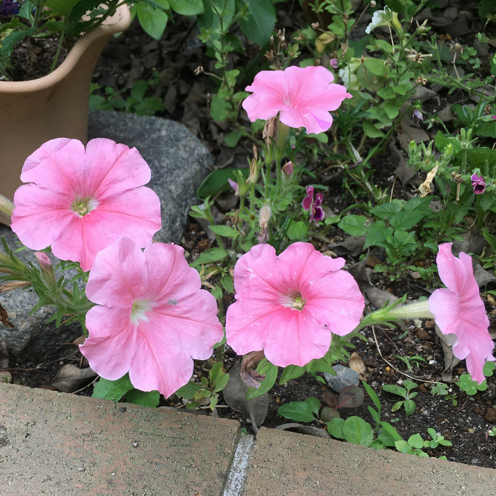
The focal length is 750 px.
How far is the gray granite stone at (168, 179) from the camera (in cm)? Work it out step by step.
Edge pixels: (92, 110), (179, 244)
Physical size ≈ 14.6 cm
Size in pixels = √((179 - 92)² + (244 - 110)²) = 160 px
Distance = focal length × physical size / size in pixels = 750 × 14.6 / 160 = 68.4 cm
